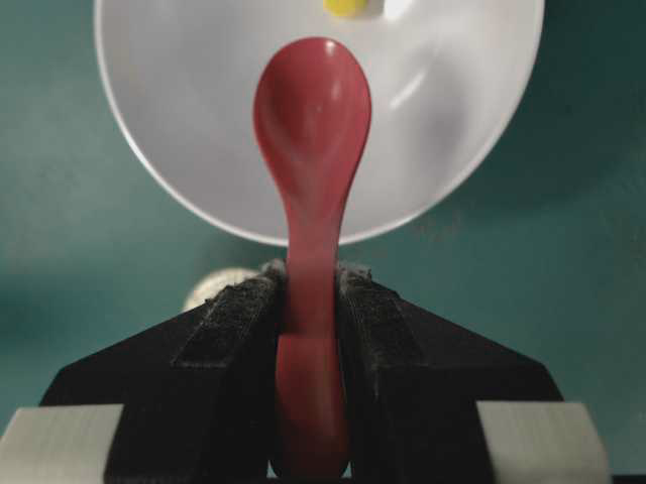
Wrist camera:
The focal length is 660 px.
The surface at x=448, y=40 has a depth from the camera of 23.4 cm.
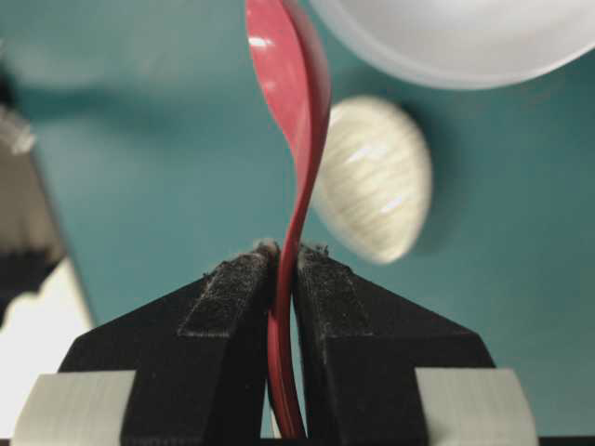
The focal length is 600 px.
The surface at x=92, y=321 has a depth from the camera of 44.3 cm.
